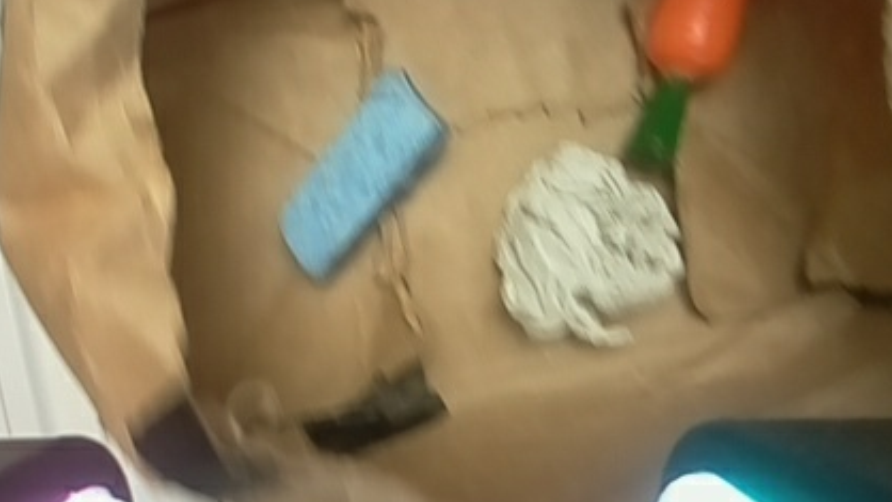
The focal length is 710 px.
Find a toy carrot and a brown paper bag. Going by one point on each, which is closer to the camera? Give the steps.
Toy carrot: pixel (705, 1), depth ≈ 22.7 cm
Brown paper bag: pixel (88, 253), depth ≈ 14.9 cm
Compare the depths: 14.9 < 22.7
Answer: brown paper bag
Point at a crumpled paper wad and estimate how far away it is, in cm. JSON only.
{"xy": [587, 244], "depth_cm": 21.9}
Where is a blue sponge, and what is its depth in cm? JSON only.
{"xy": [359, 174], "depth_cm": 22.6}
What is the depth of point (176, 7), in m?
0.25
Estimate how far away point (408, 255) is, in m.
0.25
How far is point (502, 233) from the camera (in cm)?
24.5
